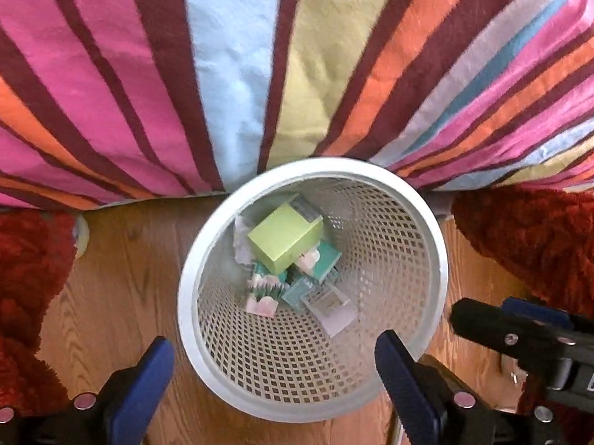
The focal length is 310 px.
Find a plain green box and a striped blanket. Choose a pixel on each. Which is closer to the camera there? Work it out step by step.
Plain green box: pixel (291, 229), depth ≈ 36.6 cm
Striped blanket: pixel (80, 74), depth ≈ 8.2 cm
Compare the depths: 8.2 < 36.6
Closer to the camera: striped blanket
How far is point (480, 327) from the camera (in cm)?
11.0
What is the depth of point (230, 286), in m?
0.418
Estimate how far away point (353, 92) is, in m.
0.128
